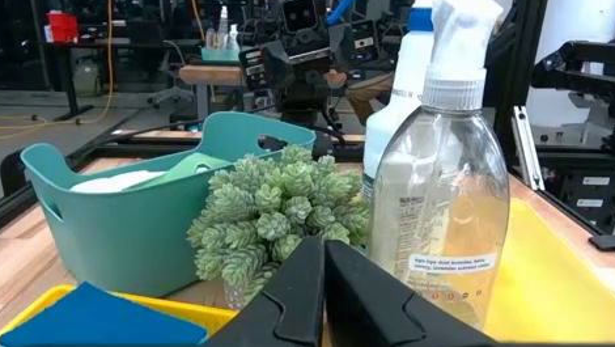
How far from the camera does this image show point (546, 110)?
3.937 meters

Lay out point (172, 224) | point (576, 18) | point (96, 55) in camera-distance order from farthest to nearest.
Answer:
point (96, 55) > point (576, 18) > point (172, 224)

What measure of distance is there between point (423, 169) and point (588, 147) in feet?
2.531

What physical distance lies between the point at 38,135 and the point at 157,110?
1127mm

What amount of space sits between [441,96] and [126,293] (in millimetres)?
298

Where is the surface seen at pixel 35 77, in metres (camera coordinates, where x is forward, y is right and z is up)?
(4.647, -3.070, 1.081)

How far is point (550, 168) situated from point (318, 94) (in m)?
0.451

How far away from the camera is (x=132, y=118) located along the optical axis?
3.923m

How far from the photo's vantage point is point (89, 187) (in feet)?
1.394

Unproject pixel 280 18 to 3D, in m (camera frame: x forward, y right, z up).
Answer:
(0.560, -0.036, 0.202)

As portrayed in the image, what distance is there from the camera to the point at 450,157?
0.771 ft

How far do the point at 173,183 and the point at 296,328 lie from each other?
29.6cm

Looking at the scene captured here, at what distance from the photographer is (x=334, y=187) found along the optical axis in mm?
310

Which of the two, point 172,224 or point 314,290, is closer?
point 314,290

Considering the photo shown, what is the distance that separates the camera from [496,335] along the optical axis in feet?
1.187

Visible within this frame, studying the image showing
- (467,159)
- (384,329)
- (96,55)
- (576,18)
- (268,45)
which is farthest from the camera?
(96,55)

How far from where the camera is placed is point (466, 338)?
59 mm

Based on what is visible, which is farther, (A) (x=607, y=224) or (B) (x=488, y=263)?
(A) (x=607, y=224)

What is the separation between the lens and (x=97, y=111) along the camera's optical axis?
13.922ft

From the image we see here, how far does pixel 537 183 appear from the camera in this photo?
688 millimetres

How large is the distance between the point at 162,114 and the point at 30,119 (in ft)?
4.113

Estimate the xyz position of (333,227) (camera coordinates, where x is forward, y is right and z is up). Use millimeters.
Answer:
(299, 18, -38)

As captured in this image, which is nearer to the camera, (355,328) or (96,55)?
(355,328)
